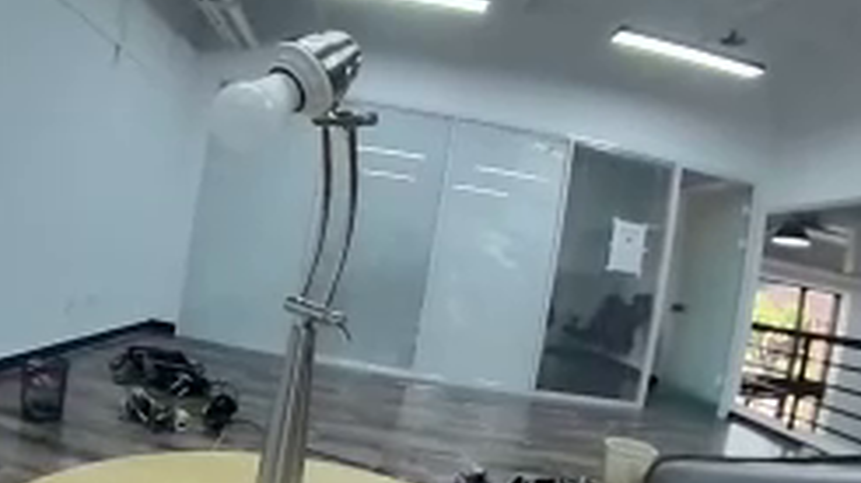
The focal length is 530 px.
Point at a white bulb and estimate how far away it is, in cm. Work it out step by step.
Position in the image: (246, 113)
Edges: (218, 141), (285, 74)
Span in pixels = √((285 - 218)² + (141 - 74)²) = 95 px
True span ≈ 6.6 cm
Distance from the camera = focal length × true span / span in pixels = 530 × 6.6 / 95 = 36.8 cm
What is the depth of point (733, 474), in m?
0.12
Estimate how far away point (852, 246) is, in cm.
513.7
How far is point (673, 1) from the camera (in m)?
4.09
